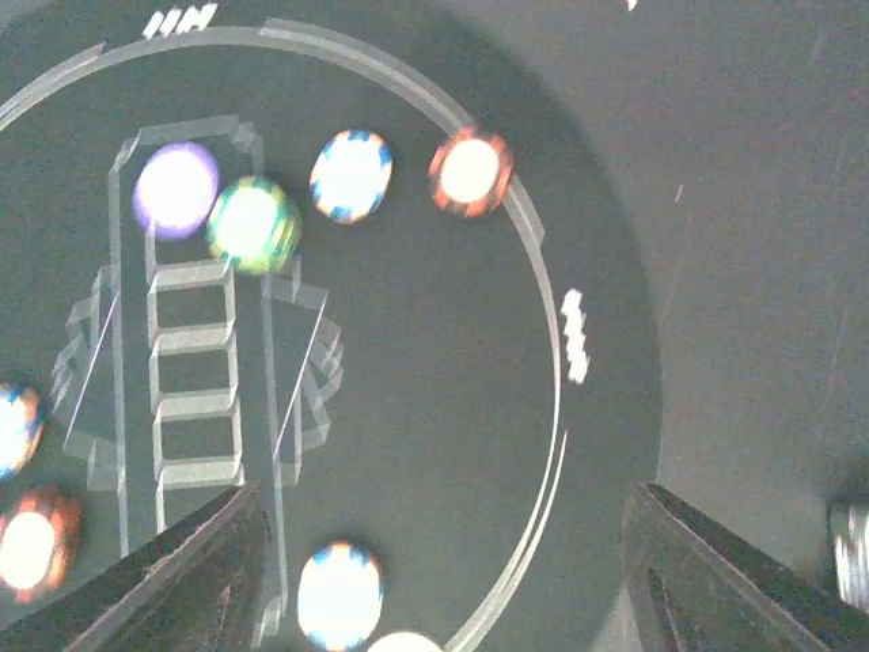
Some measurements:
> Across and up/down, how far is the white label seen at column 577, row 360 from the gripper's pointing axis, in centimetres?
right: 7cm and down: 6cm
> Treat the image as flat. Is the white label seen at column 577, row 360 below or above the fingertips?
above
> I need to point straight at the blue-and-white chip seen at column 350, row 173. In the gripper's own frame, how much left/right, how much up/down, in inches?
left: 2in and up: 1in
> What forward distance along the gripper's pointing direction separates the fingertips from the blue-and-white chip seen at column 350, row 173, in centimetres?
21cm
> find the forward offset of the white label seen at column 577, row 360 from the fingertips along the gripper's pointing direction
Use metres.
0.16m
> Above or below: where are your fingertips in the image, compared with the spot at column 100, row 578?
above
